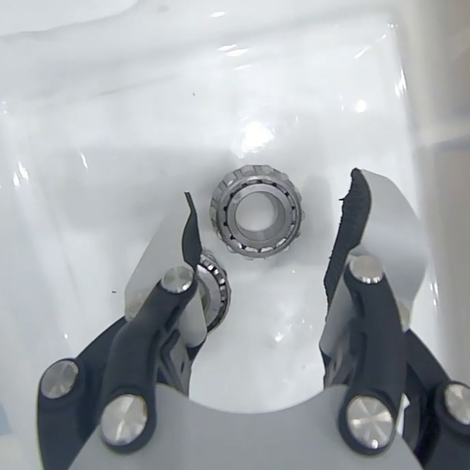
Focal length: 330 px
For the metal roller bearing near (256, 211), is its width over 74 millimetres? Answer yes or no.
no
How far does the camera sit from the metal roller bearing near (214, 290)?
131 millimetres
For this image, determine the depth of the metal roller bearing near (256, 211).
138 millimetres
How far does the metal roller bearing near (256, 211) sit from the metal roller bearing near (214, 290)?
37 millimetres
